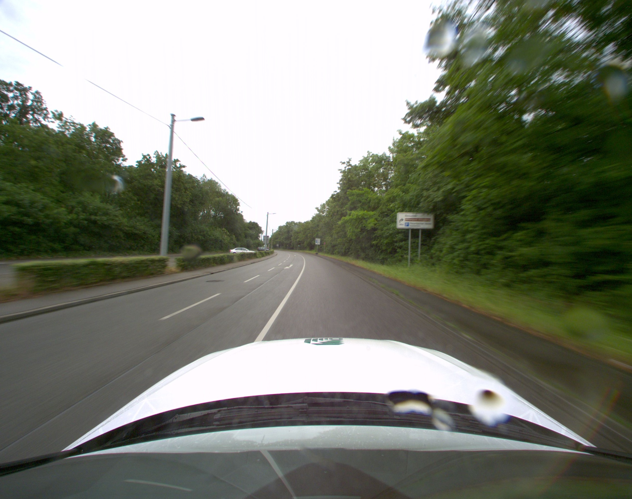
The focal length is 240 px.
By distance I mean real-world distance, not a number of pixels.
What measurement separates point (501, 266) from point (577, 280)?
7.46 feet

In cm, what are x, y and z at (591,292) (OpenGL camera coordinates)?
(571, -92, -497)

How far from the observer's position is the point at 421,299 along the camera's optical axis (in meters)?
6.58

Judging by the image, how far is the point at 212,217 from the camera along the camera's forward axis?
6747 cm

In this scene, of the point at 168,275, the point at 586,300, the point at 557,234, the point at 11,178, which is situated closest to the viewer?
the point at 586,300

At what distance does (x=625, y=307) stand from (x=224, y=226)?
79911 millimetres

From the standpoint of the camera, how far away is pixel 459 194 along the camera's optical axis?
10.5 metres

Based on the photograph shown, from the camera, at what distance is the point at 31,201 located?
802 inches

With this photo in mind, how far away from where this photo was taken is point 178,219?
45.4 m

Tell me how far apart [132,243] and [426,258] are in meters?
38.1

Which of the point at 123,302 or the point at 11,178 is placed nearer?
the point at 123,302

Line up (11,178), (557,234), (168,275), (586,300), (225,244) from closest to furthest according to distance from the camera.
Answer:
(586,300)
(557,234)
(168,275)
(11,178)
(225,244)

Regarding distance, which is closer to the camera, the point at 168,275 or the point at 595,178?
the point at 595,178

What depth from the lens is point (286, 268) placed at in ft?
62.2

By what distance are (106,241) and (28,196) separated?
11.6 m

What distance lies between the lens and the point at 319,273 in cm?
1477

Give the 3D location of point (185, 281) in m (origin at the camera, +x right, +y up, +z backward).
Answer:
(-6.59, -1.59, -11.57)

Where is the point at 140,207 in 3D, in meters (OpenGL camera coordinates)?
(-29.87, 6.71, -39.27)

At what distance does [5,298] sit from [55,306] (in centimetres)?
148

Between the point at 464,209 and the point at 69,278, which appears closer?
the point at 69,278

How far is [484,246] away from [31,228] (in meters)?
33.1

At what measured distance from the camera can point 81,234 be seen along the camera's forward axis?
26.0m

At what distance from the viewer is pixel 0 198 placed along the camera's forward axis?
1711cm
